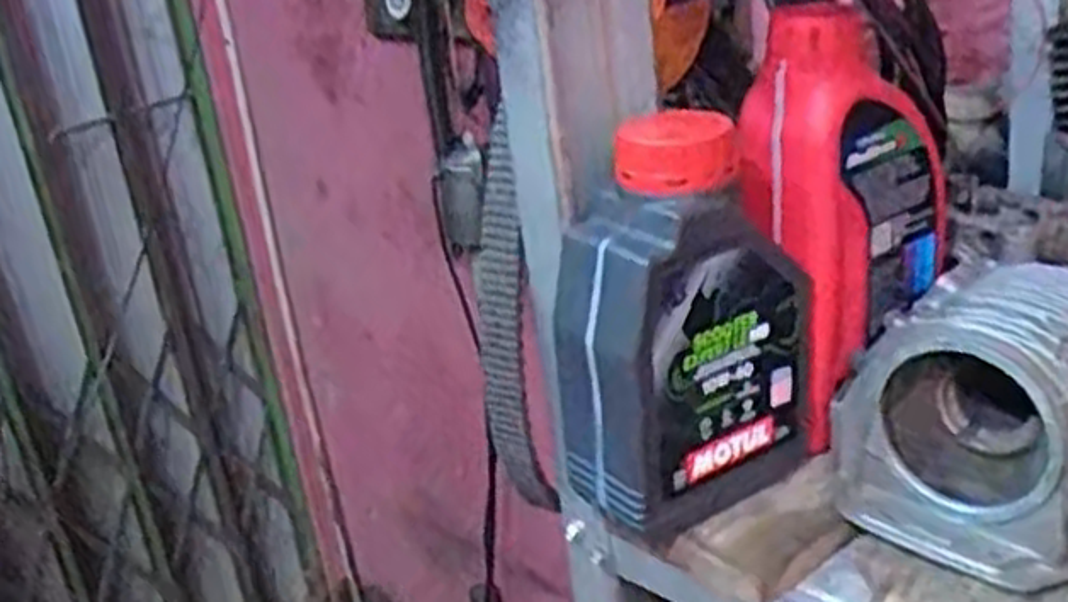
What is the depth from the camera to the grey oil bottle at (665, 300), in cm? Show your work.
Opposite edges: (665, 111), (665, 539)
Physical size across the line of sight ≈ 20.5 cm
Apparent size = 539 - 111 = 428 px
Focal length ≈ 1130 px
Depth = focal length · physical size / apparent size = 1130 · 20.5 / 428 = 54.1 cm
